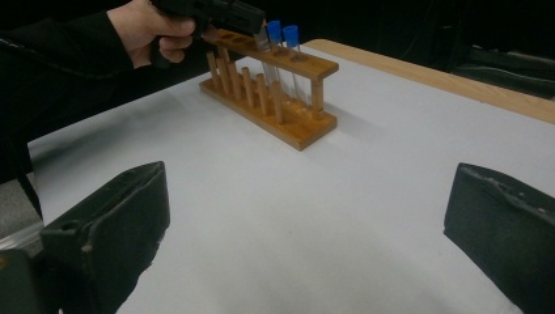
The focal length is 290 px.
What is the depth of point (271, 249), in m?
0.244
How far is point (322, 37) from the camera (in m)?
1.573
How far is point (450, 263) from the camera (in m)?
0.218
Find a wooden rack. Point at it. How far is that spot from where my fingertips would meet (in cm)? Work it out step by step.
Where the fingertips would meet: at (299, 178), depth: about 11.2 cm
Wooden rack: at (297, 121), depth: about 36.1 cm
Forward = object depth - fingertip depth = 36.1 - 11.2 = 24.9 cm
Right of the fingertips: about 1.8 cm
Down from the fingertips: about -5.5 cm
Distance = sqrt(forward^2 + right^2 + down^2) = sqrt(24.9^2 + 1.8^2 + (-5.5)^2) = 25.6 cm
